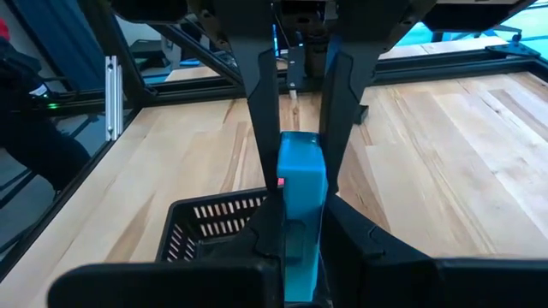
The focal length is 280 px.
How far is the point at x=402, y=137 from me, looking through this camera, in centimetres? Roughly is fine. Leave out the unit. 38
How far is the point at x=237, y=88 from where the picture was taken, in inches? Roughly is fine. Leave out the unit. 20
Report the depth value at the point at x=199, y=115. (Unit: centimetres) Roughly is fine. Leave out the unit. 50
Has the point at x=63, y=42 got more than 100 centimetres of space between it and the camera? Yes
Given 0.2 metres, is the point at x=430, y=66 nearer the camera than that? No
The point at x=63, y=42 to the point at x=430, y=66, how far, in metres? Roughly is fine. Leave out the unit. 2.78
